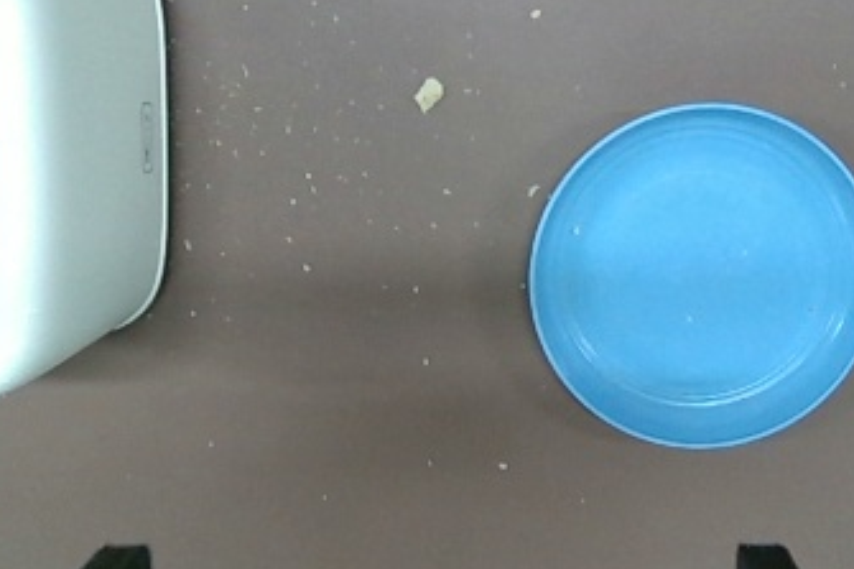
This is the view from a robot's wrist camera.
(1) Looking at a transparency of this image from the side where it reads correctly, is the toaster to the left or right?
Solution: left
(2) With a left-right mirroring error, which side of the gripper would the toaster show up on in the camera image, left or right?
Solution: right
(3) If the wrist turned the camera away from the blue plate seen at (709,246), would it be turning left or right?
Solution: left
